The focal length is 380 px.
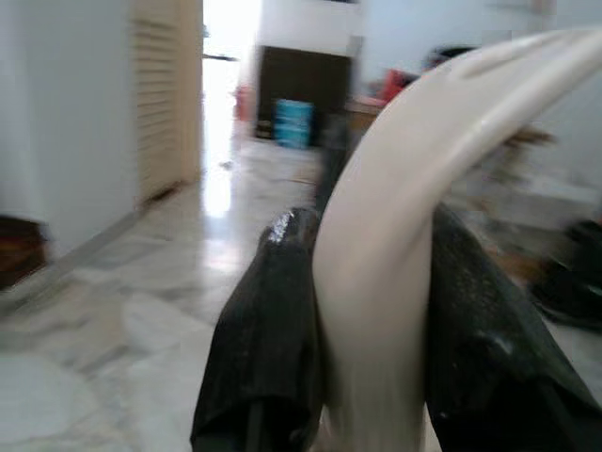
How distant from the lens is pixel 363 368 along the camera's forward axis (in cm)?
6.4

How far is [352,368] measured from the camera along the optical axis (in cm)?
6.4

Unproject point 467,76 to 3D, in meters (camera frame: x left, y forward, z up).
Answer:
(-0.030, 0.070, 0.026)

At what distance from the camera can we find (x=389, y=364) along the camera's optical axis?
0.207ft

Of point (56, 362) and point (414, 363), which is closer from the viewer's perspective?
point (414, 363)

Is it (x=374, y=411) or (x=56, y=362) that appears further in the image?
(x=56, y=362)

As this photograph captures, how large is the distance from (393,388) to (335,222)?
0.100 ft

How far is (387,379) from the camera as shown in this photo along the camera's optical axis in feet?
0.21

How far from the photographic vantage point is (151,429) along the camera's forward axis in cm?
85.4

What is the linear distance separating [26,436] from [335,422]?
41.27 inches

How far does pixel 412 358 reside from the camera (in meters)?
0.06

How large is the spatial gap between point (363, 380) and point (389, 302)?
1.6 centimetres

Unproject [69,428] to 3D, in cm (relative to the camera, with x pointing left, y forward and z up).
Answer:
(51.4, 83.7, -46.0)

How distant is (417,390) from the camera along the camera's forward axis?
6.6cm

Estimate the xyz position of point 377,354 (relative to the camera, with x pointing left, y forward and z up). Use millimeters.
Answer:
(-12, 62, -22)

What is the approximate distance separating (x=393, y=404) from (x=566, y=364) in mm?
29

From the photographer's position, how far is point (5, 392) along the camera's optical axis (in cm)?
89.0

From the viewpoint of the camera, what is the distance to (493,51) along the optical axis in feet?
0.23

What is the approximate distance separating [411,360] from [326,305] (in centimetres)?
1.7
